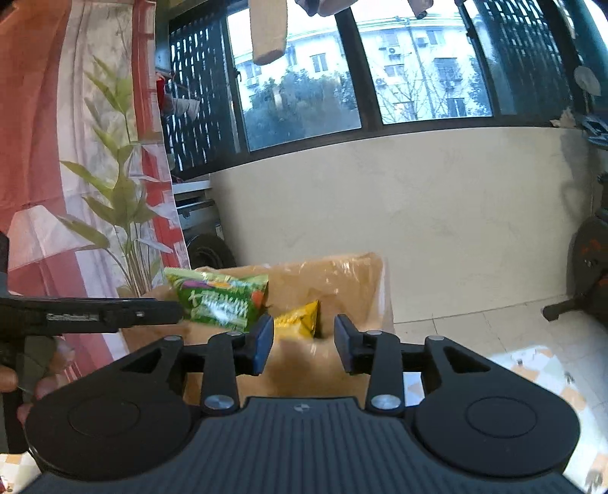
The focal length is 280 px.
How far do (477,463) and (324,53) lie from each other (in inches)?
68.09

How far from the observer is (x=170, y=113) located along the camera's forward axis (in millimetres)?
1357

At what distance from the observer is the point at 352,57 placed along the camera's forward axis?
1279 mm

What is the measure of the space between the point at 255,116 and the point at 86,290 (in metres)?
1.342

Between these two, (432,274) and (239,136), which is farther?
(239,136)

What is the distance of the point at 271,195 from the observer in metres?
1.447

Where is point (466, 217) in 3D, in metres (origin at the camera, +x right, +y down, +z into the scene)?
(0.807, -0.171, 1.227)

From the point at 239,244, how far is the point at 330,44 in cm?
127.3

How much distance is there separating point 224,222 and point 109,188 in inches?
36.88

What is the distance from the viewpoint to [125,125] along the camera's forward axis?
2.117 feet

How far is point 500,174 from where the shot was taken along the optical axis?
44.04 inches

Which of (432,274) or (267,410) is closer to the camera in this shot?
(267,410)

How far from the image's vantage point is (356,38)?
1237mm

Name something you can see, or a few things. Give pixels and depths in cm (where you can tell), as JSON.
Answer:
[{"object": "green snack bag", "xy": [220, 300], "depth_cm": 33.5}, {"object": "yellow snack packet", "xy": [300, 321]}, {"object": "box", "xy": [353, 281], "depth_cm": 36.0}]

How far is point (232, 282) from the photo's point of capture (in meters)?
0.369

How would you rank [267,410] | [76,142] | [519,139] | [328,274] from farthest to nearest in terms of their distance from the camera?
1. [519,139]
2. [76,142]
3. [328,274]
4. [267,410]

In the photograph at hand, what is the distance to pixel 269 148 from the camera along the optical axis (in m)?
1.509

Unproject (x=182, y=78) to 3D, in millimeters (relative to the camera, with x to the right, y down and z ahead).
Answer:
(-836, -1208, 1571)
